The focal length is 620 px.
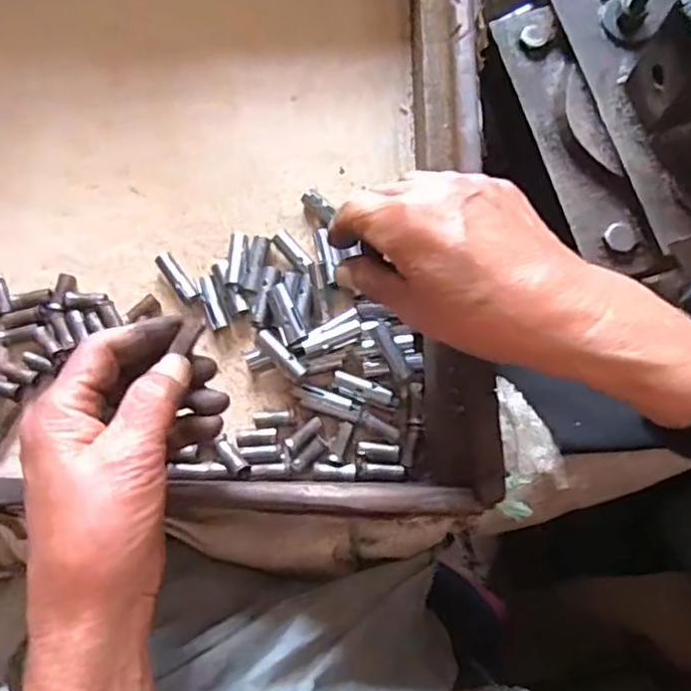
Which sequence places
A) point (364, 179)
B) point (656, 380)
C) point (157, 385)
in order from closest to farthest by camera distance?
point (656, 380)
point (157, 385)
point (364, 179)

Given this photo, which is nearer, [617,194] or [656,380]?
[656,380]

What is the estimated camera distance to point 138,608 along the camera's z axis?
0.847 feet

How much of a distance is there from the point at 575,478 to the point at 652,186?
0.188 m

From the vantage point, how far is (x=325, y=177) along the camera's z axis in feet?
1.361

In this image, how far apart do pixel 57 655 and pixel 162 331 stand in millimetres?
138

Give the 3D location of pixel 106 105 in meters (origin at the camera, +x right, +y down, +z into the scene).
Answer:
(-0.173, -0.174, 0.440)

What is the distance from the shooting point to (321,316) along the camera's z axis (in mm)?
392

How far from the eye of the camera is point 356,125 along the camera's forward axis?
16.54 inches

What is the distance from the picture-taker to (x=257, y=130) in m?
0.423

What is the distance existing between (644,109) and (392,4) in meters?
0.188

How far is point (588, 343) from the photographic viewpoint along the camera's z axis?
24.5 centimetres

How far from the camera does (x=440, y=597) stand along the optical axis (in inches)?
27.19

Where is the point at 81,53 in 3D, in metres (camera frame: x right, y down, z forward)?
(-0.196, -0.217, 0.452)

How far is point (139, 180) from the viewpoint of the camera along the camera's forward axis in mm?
425

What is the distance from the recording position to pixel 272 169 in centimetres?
41.7

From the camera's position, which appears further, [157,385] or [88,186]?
[88,186]

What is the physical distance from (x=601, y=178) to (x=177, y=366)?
0.292m

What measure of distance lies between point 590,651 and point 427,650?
0.327 meters

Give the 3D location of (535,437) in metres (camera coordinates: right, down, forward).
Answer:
(0.120, 0.057, 0.395)

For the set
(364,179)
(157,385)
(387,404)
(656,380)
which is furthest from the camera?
(364,179)

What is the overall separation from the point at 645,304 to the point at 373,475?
0.597ft
